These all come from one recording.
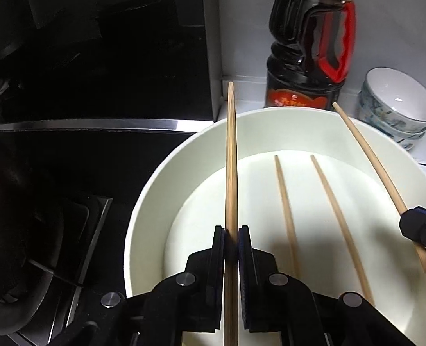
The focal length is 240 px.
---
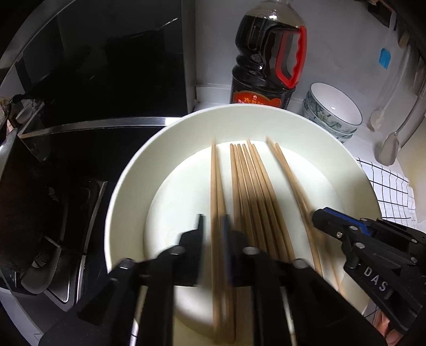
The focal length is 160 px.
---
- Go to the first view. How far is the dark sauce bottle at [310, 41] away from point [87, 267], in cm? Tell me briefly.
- Somewhere around 34.1 centimetres.
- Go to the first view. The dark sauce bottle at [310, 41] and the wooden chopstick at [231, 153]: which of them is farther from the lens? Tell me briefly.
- the dark sauce bottle
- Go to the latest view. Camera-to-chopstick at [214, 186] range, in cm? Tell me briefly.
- Depth: 18.6 centimetres.
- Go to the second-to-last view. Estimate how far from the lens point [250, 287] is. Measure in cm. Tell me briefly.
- 7.5 centimetres, roughly.
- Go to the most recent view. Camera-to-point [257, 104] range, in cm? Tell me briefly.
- 20.7 centimetres.
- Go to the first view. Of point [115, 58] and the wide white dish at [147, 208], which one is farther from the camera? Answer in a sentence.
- Point [115, 58] is the more distant one.
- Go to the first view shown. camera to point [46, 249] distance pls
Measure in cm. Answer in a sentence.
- I'd say 19.2 centimetres.
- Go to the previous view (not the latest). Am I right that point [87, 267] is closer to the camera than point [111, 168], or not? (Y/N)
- Y
